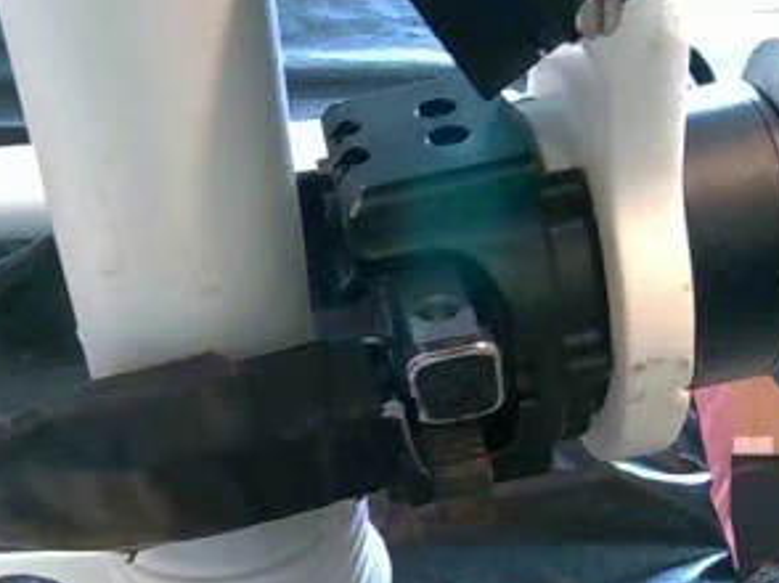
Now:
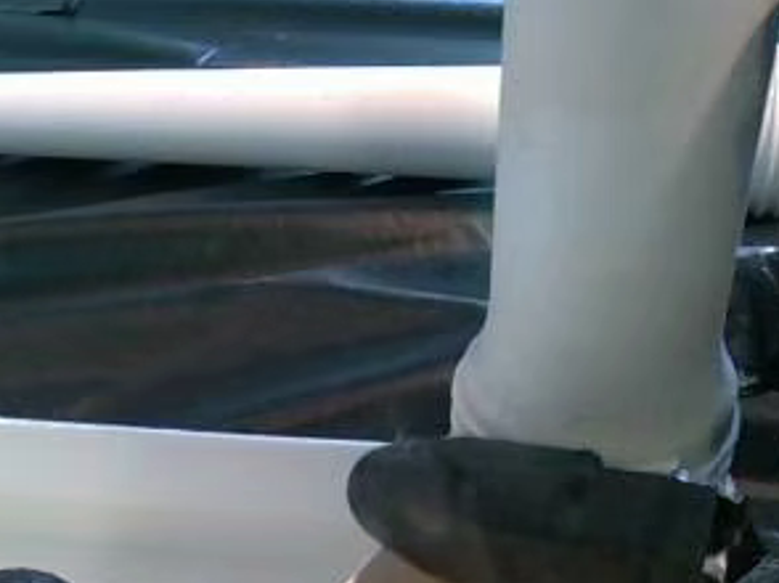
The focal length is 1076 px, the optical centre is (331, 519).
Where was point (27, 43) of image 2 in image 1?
out of view
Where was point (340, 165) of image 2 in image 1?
hidden
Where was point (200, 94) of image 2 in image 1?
out of view
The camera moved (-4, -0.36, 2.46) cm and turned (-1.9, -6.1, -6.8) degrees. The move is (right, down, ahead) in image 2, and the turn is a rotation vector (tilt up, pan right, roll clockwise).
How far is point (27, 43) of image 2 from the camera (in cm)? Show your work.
Match in image 1: out of view, so can't triangulate
Depth ≈ 49.1 cm
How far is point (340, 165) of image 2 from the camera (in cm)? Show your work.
Match in image 1: hidden, so can't triangulate
Depth ≈ 38.7 cm
